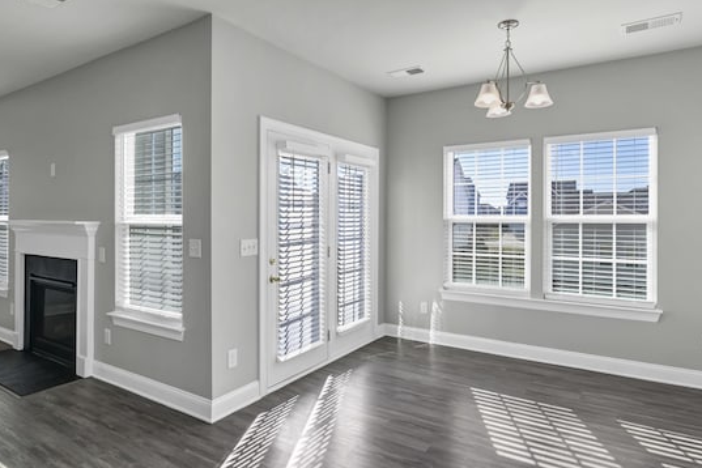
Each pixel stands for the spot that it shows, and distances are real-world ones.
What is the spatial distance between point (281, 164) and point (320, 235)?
33.2 inches

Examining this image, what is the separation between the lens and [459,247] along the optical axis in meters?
4.94

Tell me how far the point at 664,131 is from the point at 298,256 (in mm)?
3387

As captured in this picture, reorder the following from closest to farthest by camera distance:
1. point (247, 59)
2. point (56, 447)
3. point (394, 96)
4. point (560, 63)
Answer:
point (56, 447), point (247, 59), point (560, 63), point (394, 96)

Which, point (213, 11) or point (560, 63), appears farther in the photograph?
point (560, 63)

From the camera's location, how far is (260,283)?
349cm

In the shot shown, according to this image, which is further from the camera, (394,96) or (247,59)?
(394,96)

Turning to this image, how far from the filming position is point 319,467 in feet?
8.40

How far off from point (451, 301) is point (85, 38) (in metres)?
4.23

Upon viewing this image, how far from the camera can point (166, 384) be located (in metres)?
3.38

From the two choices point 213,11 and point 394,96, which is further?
point 394,96

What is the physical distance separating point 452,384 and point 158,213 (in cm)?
285

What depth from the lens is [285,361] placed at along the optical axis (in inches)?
148

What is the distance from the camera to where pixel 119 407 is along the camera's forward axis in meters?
3.31

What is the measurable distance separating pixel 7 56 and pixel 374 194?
12.2 ft

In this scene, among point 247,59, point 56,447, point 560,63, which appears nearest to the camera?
point 56,447

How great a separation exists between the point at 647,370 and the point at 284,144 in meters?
3.76

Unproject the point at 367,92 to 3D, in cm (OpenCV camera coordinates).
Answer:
(19, -161, 497)

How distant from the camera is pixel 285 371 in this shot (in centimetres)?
377

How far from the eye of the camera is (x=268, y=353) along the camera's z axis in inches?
141

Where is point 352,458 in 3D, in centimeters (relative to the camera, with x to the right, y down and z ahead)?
(1, 134, 266)

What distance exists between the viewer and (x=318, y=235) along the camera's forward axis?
164 inches

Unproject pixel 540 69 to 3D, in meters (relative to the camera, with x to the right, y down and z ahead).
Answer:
(1.85, -1.61, 4.27)
